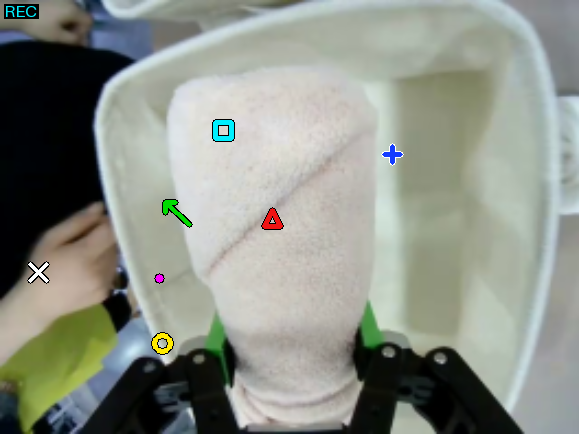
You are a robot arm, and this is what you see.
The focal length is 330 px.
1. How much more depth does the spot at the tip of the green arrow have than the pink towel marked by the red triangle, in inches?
around 4.3 in
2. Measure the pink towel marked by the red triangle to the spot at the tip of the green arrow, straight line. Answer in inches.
around 5.2 in
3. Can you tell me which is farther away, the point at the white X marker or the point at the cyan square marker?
the point at the white X marker
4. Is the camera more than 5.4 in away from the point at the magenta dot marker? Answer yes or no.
yes
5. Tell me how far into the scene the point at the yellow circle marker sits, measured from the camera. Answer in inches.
around 7.7 in
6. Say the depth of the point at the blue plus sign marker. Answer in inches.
around 9.1 in
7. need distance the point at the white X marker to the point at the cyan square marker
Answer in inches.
around 12.3 in
